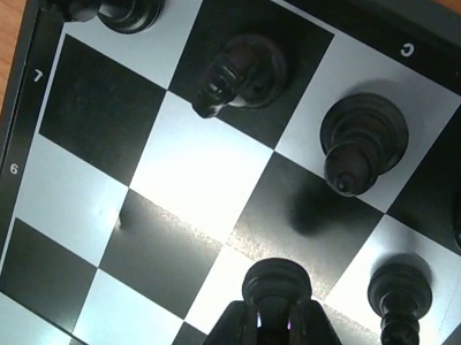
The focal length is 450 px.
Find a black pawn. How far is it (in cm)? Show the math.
Pixel: (400, 293)
Edge pixels: (379, 316), (431, 300)
Size in the image = sqrt((431 - 379)^2 + (316 - 300)^2) = 54 px
True size: about 1.3 cm
Depth = focal length * true size / size in the image = 450 * 1.3 / 54 = 10.8 cm
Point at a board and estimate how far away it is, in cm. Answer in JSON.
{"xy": [130, 209], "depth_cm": 13.0}
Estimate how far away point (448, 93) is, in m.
0.099
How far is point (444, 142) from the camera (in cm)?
10.2
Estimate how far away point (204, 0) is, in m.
0.106
